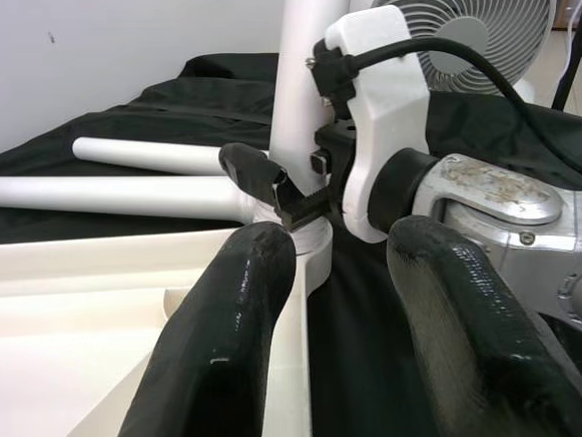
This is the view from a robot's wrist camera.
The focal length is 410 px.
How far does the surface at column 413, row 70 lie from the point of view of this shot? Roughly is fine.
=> Roughly 20 cm
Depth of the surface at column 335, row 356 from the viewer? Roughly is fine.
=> Roughly 24 cm
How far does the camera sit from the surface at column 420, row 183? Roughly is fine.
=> Roughly 19 cm
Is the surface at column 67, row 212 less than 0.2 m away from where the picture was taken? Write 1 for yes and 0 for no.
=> 0
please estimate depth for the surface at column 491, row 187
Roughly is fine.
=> Roughly 18 cm
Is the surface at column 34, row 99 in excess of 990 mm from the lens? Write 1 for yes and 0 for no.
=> 0
